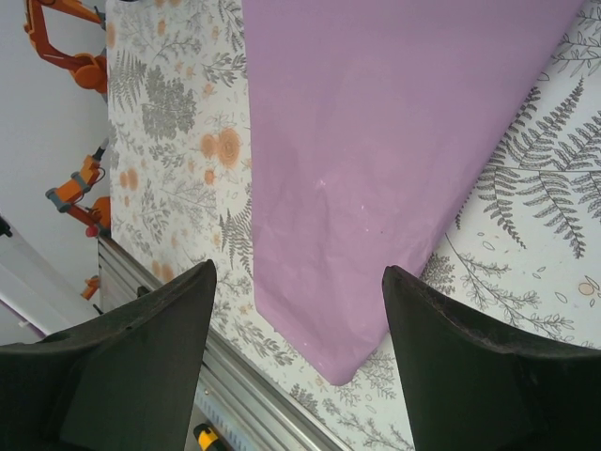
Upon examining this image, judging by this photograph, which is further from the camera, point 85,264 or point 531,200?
point 85,264

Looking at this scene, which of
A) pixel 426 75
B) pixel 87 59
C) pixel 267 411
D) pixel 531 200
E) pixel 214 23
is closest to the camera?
pixel 531 200

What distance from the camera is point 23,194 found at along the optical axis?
673mm

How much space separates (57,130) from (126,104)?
17.9 centimetres

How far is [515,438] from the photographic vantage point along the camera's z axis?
0.062m

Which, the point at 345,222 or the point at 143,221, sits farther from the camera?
the point at 143,221

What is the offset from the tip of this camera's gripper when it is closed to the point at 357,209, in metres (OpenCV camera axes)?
(0.046, -0.031, 0.146)

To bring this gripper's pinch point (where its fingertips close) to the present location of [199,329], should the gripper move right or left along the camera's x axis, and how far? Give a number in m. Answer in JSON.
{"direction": "left", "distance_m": 0.033}

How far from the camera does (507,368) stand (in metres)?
0.058

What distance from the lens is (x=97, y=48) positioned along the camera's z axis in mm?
679

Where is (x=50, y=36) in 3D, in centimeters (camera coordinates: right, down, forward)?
(-43.0, -32.0, 62.4)

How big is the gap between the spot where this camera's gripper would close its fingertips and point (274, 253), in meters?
0.187

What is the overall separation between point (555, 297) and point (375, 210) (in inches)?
5.10

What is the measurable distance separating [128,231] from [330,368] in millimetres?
508

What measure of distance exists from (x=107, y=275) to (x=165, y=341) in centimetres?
80.0

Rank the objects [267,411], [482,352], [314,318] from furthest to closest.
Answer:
[267,411] → [314,318] → [482,352]

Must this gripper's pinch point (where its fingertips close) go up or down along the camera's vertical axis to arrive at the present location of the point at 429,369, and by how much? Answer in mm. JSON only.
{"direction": "down", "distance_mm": 18}

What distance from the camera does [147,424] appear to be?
0.278ft

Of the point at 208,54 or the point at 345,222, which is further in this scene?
the point at 208,54

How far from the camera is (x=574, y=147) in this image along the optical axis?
0.211 meters

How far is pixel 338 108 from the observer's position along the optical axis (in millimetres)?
288

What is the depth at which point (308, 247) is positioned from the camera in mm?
322

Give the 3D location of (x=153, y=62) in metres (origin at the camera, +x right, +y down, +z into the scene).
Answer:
(-0.214, -0.232, 0.526)

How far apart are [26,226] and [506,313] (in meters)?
0.800

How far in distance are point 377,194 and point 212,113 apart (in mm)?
259

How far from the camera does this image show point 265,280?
1.119ft

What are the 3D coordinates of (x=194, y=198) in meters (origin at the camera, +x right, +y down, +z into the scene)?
(-0.146, -0.034, 0.502)
